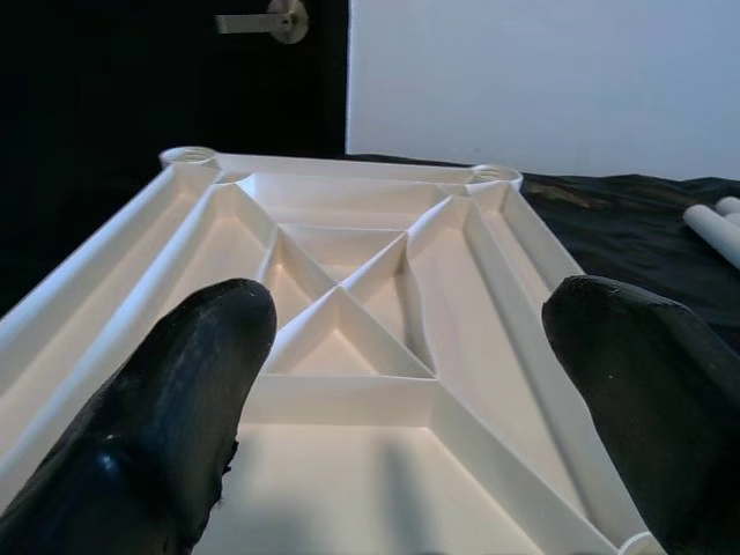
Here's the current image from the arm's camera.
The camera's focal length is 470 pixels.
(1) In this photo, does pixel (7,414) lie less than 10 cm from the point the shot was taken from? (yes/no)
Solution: no
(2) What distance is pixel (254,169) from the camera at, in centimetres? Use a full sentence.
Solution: From the lens, pixel (254,169) is about 45.3 cm away.
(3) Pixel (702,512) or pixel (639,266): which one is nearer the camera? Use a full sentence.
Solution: Between pixel (702,512) and pixel (639,266), the one that comes first in depth is pixel (702,512).
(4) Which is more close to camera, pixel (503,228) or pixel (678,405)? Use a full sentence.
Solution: Of pixel (503,228) and pixel (678,405), the camera is closer to pixel (678,405).
